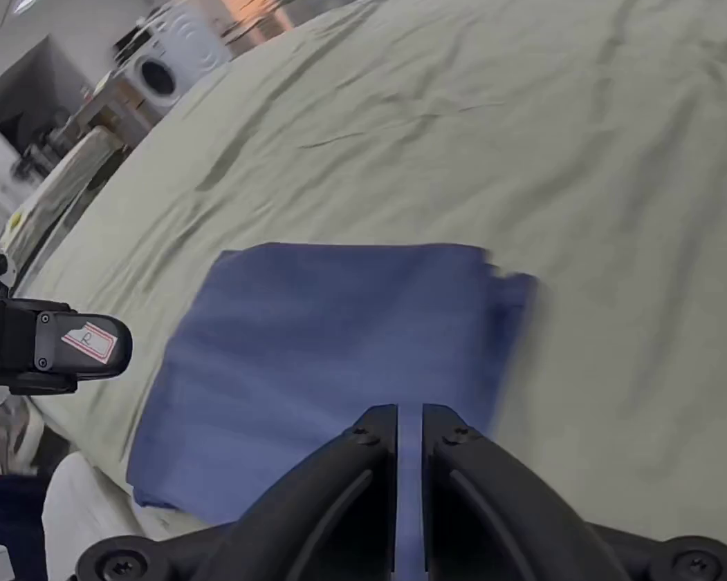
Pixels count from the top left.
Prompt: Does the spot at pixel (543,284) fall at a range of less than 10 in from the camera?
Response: yes

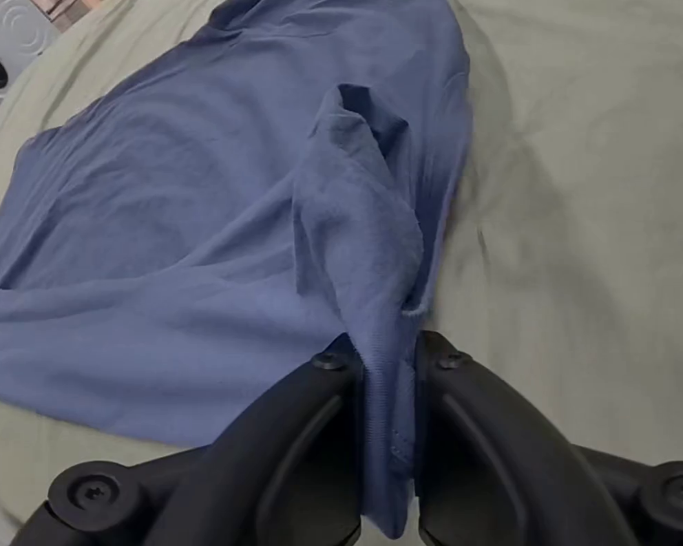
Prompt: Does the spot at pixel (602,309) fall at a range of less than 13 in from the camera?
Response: yes

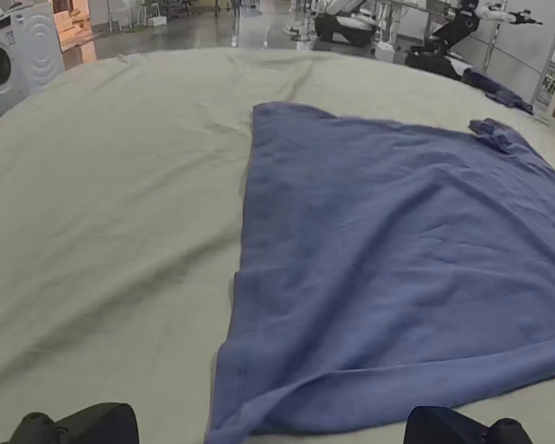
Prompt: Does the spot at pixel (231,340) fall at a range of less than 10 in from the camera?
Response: yes

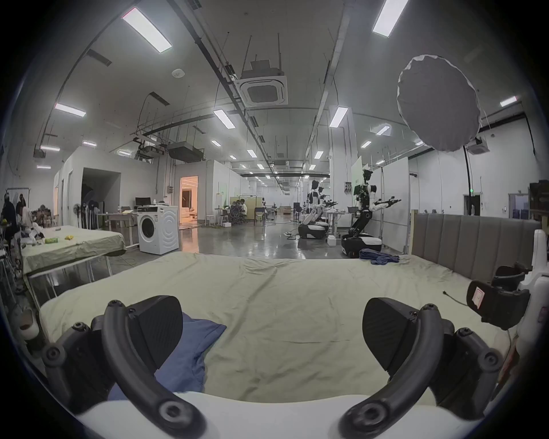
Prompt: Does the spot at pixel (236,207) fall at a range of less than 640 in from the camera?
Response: yes

